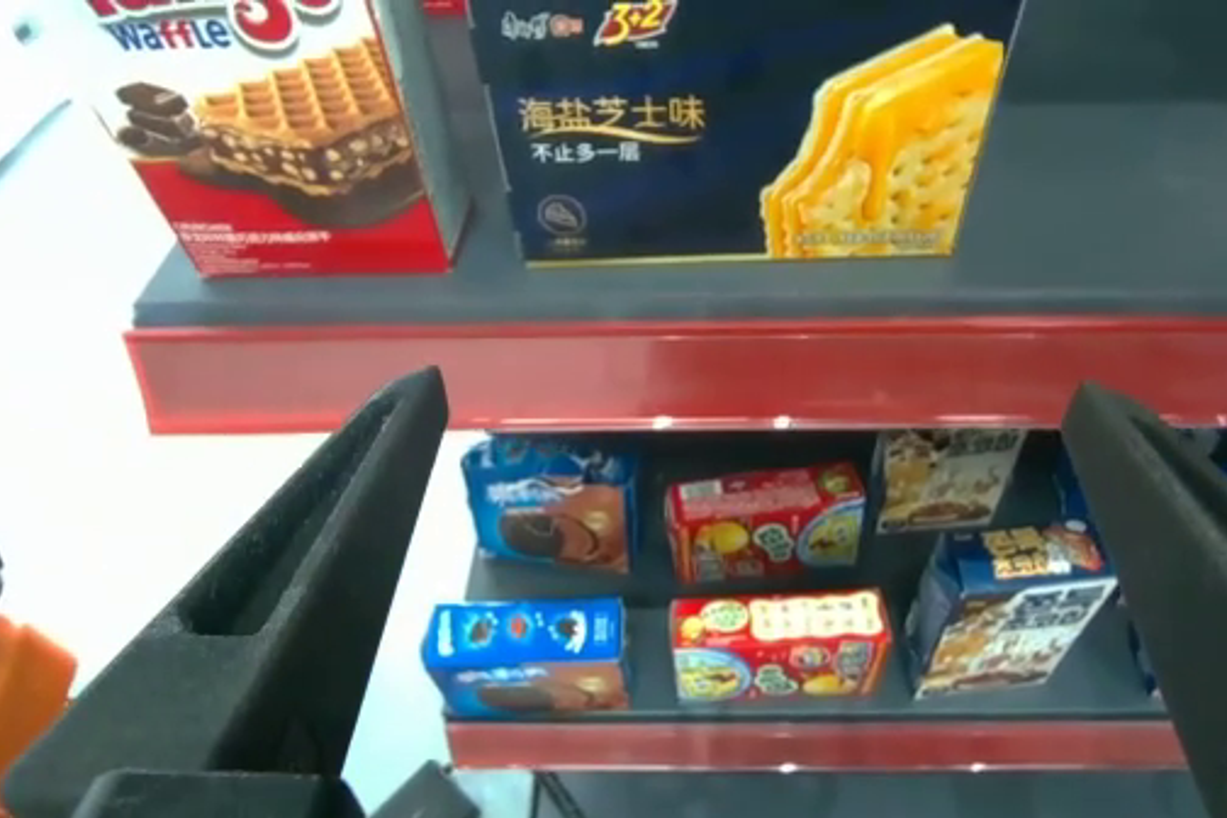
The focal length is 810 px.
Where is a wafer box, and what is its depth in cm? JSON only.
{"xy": [726, 130], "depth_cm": 24.0}
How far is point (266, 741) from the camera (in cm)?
7.6
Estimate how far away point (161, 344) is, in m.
0.270
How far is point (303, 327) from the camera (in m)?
0.271
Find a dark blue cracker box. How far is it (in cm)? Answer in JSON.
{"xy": [527, 658], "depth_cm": 49.9}
